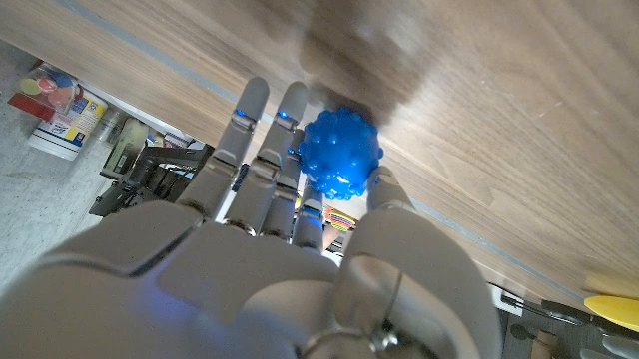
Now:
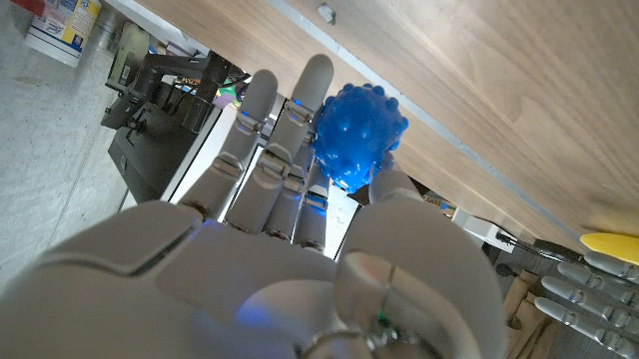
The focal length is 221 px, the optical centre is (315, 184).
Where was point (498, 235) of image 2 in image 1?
[503, 298]
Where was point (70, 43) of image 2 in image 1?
[72, 140]
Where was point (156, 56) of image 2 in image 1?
[154, 148]
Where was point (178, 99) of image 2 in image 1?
[171, 181]
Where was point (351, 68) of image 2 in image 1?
hidden
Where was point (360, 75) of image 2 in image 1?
hidden
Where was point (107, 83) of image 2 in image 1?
[102, 172]
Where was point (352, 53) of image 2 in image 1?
hidden
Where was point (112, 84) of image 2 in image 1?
[107, 172]
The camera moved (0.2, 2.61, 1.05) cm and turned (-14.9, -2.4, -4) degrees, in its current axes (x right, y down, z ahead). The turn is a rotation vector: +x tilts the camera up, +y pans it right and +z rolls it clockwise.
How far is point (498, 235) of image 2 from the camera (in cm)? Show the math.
Match in image 1: (503, 298)
Lens distortion: small, but non-square pixels can throw off triangulation
Depth by eye ≈ 61.4 cm
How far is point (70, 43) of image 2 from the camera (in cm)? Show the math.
Match in image 1: (72, 140)
Lens distortion: small, but non-square pixels can throw off triangulation
Depth by eye ≈ 66.6 cm
